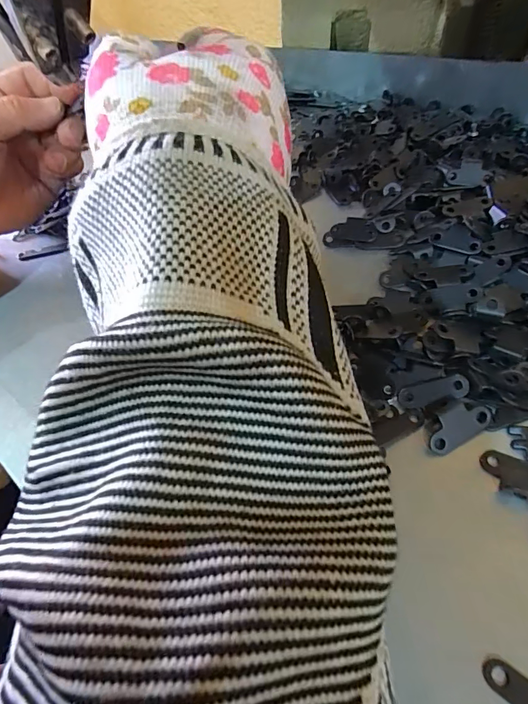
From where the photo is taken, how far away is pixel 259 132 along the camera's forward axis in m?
0.14

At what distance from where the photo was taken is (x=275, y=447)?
0.301ft

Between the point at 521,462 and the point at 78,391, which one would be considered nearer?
the point at 78,391

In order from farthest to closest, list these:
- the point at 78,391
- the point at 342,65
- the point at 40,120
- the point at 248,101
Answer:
the point at 342,65, the point at 40,120, the point at 248,101, the point at 78,391

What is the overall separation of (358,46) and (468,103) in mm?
112

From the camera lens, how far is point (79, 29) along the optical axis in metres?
0.19

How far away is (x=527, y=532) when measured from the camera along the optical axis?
0.14 m

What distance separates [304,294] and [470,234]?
14.8 cm

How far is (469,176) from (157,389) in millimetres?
258

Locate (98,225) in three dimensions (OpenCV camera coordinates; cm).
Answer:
(-5.0, -3.8, 12.4)

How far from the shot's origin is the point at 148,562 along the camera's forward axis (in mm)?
77

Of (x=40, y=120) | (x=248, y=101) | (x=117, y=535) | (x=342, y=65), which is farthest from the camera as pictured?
(x=342, y=65)

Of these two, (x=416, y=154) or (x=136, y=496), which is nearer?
(x=136, y=496)

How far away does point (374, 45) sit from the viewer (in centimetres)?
33.5

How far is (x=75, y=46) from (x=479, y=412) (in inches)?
9.70

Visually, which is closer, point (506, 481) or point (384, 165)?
point (506, 481)

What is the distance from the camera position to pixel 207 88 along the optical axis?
0.423ft

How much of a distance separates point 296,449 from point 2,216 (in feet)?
0.98

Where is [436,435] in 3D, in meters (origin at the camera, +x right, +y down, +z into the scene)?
(0.070, 0.034, 0.158)

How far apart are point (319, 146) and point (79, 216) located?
0.844 feet

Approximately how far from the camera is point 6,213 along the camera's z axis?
29.2cm

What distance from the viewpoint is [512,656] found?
11.9 centimetres

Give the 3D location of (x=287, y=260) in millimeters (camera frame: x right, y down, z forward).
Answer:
(7, -26, 116)
